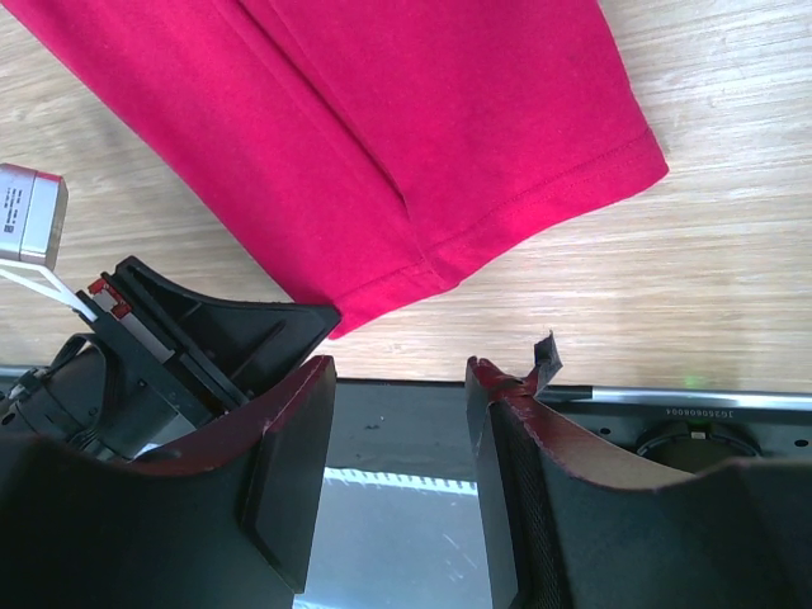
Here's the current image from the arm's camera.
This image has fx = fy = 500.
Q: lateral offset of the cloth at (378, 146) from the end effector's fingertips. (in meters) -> Left 0.012 m.
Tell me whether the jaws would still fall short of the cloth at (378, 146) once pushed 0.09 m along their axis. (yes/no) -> Yes.
